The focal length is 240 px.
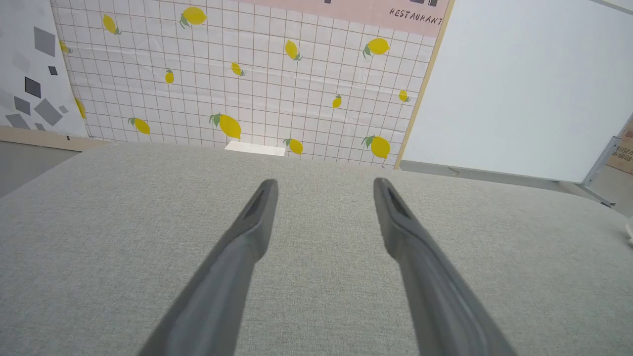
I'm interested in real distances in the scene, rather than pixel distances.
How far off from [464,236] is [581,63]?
1.27 m

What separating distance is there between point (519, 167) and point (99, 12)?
1892mm

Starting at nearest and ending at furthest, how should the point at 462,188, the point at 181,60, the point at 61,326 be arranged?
the point at 61,326 → the point at 462,188 → the point at 181,60

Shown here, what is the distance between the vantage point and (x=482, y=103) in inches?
41.78

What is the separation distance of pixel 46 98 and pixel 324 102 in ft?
3.52

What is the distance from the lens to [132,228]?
0.848ft

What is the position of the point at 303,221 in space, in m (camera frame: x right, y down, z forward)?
(-0.014, 0.065, 0.299)

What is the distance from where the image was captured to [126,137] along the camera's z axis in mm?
964

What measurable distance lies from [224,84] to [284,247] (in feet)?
2.54

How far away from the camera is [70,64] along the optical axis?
819 mm

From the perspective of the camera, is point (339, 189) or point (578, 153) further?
point (578, 153)

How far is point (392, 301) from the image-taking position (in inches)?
8.75

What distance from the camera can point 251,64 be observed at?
32.74 inches

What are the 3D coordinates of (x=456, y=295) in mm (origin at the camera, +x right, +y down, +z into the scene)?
(42, 37, 69)

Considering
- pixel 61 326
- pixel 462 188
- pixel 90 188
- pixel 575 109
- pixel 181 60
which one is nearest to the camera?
pixel 61 326

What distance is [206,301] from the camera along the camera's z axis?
60 millimetres

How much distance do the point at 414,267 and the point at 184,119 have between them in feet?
3.38

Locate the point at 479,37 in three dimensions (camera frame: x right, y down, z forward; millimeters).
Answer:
(649, -518, 927)

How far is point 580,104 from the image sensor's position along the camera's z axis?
1.06 metres

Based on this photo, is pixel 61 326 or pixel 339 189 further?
pixel 339 189

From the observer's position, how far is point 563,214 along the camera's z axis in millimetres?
409

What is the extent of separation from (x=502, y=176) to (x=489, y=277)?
1313 millimetres

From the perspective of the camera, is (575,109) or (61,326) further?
(575,109)
